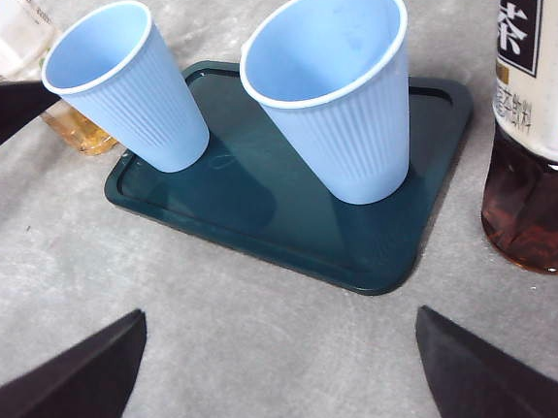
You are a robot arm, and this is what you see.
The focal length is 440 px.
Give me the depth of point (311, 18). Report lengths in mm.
243 mm
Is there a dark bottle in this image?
Yes
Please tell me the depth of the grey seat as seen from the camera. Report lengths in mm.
This image doesn't seem to have a grey seat in it.
